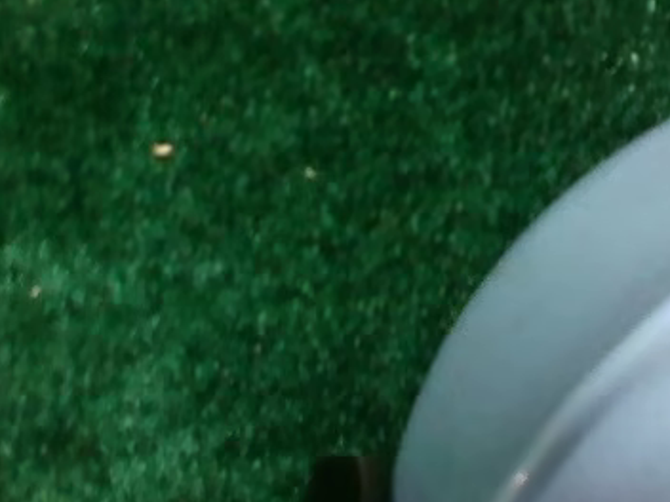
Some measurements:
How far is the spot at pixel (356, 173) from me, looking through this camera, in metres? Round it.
0.14 m.

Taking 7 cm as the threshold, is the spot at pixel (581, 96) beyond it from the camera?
Yes.

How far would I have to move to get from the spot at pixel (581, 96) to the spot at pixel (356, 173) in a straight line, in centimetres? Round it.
3 cm.

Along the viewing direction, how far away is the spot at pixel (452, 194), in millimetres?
138 mm.

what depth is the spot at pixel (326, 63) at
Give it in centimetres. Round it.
14 cm.

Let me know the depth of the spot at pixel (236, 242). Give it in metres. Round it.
0.14 m.

